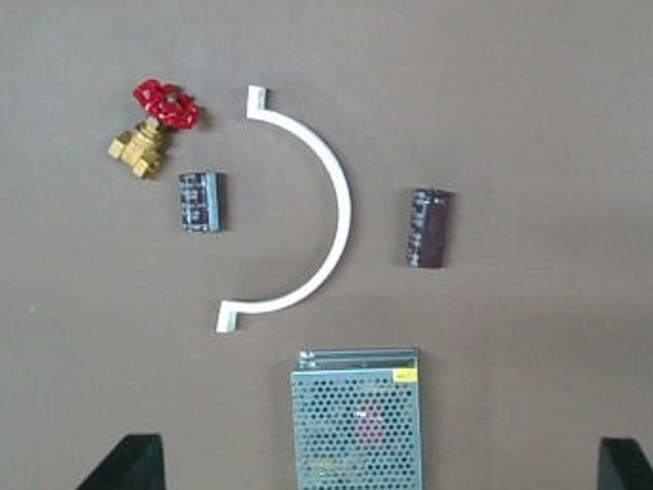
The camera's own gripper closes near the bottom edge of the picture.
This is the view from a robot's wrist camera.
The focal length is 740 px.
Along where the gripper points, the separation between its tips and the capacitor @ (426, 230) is 16.2 in.
